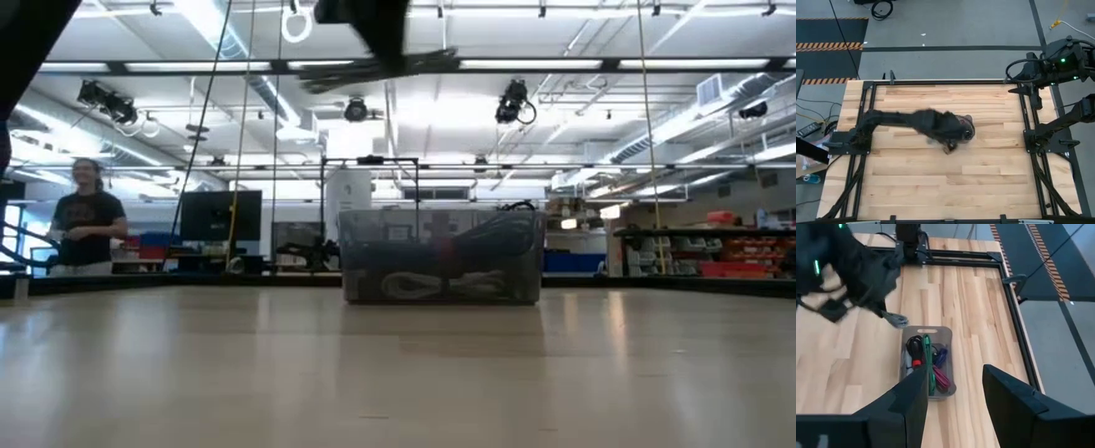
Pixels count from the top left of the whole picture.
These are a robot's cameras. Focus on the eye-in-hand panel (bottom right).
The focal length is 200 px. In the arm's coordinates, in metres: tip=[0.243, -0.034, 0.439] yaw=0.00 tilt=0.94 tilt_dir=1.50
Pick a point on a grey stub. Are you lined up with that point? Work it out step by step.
Grey stub: at (895, 319)
Spot straight below the gripper: (925, 446)
Error right in the image ≈ -0.076 m
Error up in the image ≈ 0.208 m
Image right, in the arm's axes = (cos(yaw), sin(yaw)) = (cos(0.00), sin(0.00)) = (1.000, 0.000)
Image up, in the arm's axes = (-sin(yaw), cos(yaw)) = (0.000, 1.000)
Move = error right × image right + error up × image up = -0.076 × (1.000, 0.000) + 0.208 × (0.000, 1.000) = (-0.076, 0.208) m
Target = tip + move = (0.243, -0.034) + (-0.076, 0.208) = (0.167, 0.174) m
Distance to move = √((-0.076)² + 0.208²) = 0.221 m
Lined up (within 0.02 m)? 0.221 ≥ 0.02, so no
